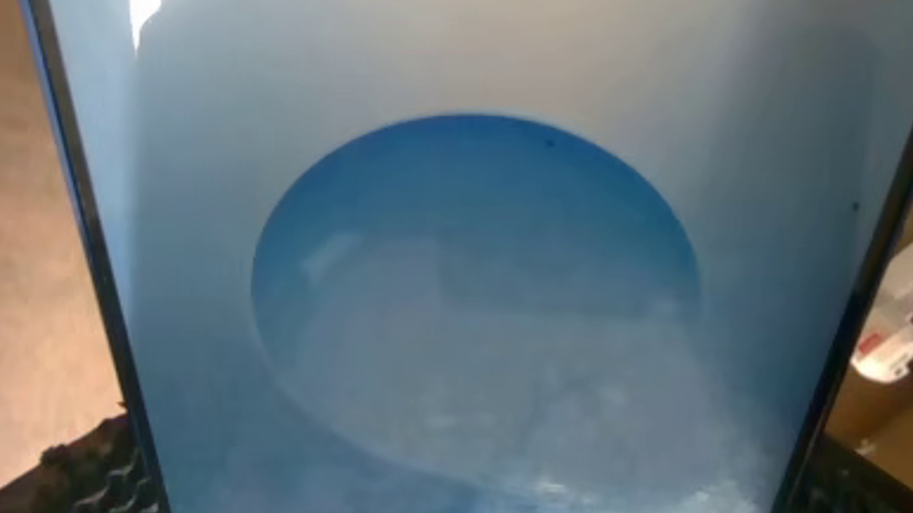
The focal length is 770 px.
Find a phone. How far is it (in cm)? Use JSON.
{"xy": [500, 34], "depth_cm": 6.3}
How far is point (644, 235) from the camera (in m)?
0.071
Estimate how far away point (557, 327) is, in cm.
7.6
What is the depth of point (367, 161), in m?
0.068
